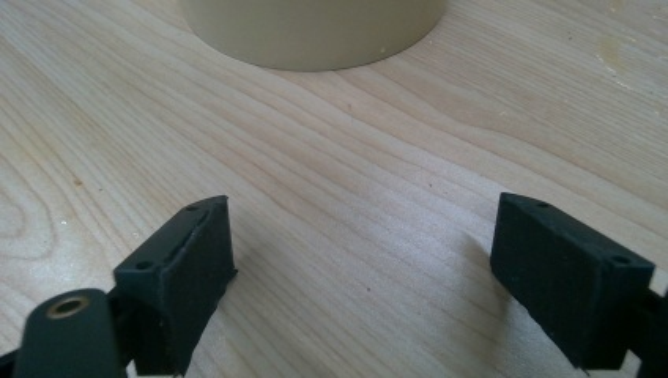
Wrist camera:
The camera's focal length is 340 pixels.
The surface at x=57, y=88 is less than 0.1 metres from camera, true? no
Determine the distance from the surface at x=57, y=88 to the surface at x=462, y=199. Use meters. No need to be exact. approx. 0.16 metres
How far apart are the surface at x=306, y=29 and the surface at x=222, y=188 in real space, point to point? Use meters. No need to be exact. approx. 0.07 metres
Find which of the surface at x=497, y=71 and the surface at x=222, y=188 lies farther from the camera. the surface at x=497, y=71
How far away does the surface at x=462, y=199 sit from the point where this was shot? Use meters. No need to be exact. approx. 0.11 metres
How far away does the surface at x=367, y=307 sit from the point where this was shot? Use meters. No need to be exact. approx. 0.10 metres
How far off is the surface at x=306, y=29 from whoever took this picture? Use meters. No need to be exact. approx. 0.13 metres
